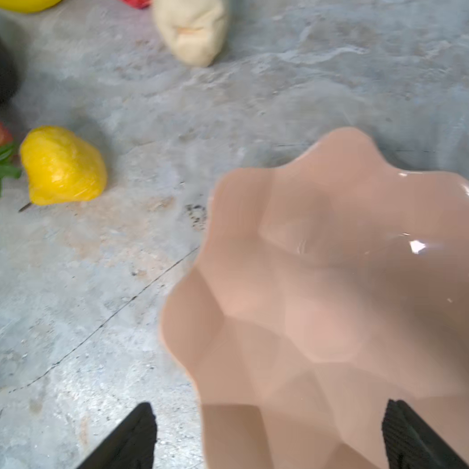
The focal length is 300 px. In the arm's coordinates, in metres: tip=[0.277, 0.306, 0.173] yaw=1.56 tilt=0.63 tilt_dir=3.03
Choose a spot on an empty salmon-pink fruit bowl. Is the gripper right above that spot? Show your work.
Empty salmon-pink fruit bowl: at (339, 307)
Spot straight below the gripper: (252, 343)
Offset right in the picture ≈ 0.076 m
Offset up in the picture ≈ 0.026 m
Picture right, in the arm's axes = (cos(yaw), sin(yaw)) = (cos(1.56), sin(1.56)) = (0.011, 1.000)
Picture up, in the arm's axes = (-sin(yaw), cos(yaw)) = (-1.000, 0.011)
Move = offset right × picture right + offset up × picture up = 0.076 × (0.011, 1.000) + 0.026 × (-1.000, 0.011) = (-0.025, 0.076) m
Goal = tip + move = (0.277, 0.306) + (-0.025, 0.076) = (0.252, 0.382) m
Distance to move = √((-0.025)² + 0.076²) = 0.080 m
Lined up (within 0.02 m)? 0.080 ≥ 0.02, so no
